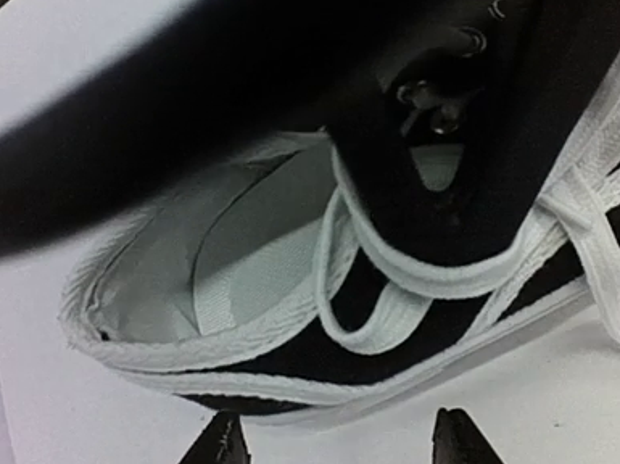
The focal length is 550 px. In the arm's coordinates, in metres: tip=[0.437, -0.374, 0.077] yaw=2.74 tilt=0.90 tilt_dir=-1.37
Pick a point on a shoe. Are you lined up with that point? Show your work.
Shoe: at (253, 295)
Going straight down, the gripper lands at: (482, 384)
Error right in the image: about -0.057 m
Error up in the image: about 0.027 m
Image right, in the arm's axes = (cos(yaw), sin(yaw)) = (cos(2.74), sin(2.74)) = (-0.920, 0.391)
Image up, in the arm's axes = (-sin(yaw), cos(yaw)) = (-0.391, -0.920)
Move = error right * image right + error up * image up = -0.057 * (-0.920, 0.391) + 0.027 * (-0.391, -0.920) = (0.042, -0.047) m
New position = tip + move = (0.437, -0.374) + (0.042, -0.047) = (0.479, -0.421) m
Distance to move = sqrt(0.042^2 + (-0.047)^2) = 0.063 m
Lined up (within 0.02 m)? 0.063 >= 0.02, so no
